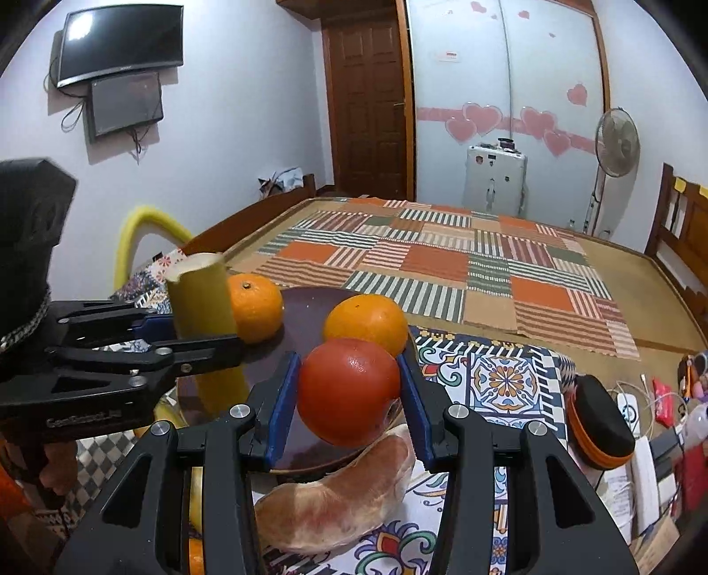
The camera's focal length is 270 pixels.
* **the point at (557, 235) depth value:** 88 centimeters
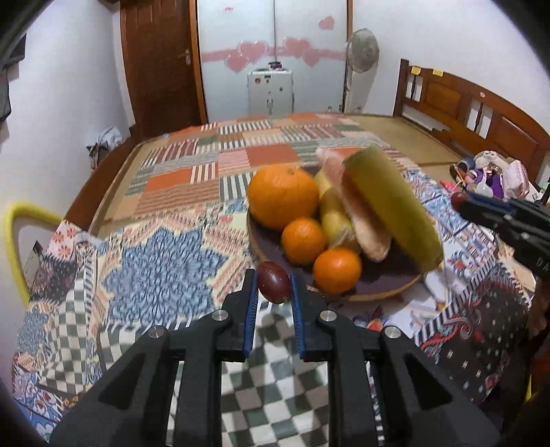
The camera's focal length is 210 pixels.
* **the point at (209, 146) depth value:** 85 centimeters
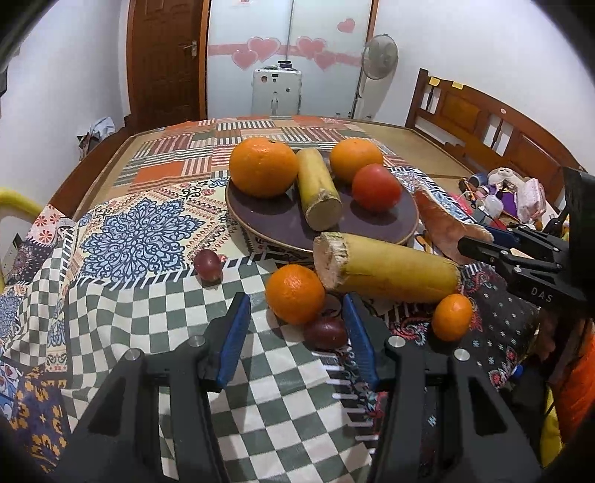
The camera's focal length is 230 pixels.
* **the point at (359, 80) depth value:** 164 centimeters
